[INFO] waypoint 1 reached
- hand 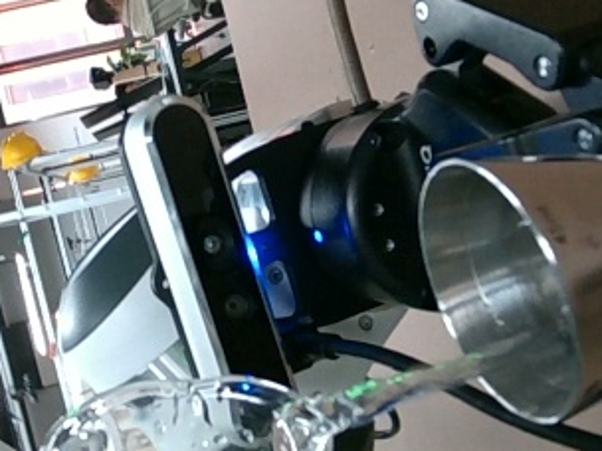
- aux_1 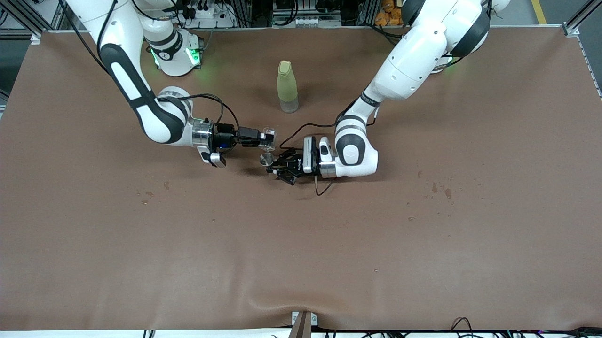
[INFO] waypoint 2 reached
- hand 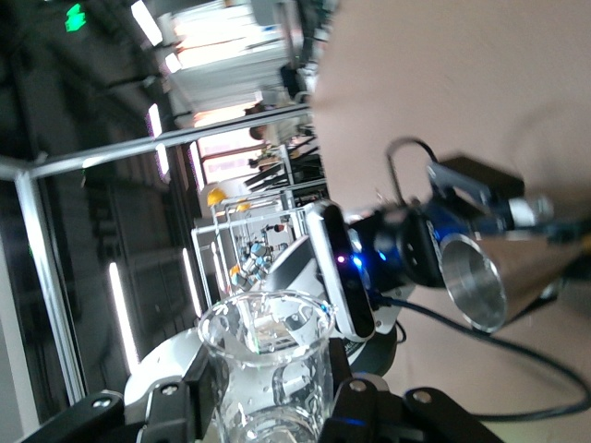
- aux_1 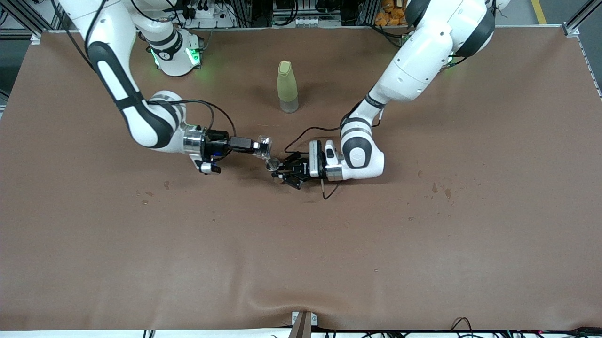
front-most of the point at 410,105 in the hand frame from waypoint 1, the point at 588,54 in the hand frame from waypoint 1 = point at 588,54 in the hand frame from waypoint 1
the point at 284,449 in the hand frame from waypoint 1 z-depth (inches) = 6.2
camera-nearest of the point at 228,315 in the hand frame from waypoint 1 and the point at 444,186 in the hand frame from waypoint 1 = point at 444,186 in the hand frame from waypoint 1
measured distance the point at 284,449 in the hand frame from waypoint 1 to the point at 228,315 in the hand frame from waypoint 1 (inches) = 3.7
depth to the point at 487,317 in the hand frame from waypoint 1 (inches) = 8.0
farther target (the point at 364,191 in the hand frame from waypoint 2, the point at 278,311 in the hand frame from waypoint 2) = point at 364,191 in the hand frame from waypoint 2
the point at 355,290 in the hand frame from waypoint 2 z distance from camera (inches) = 11.0
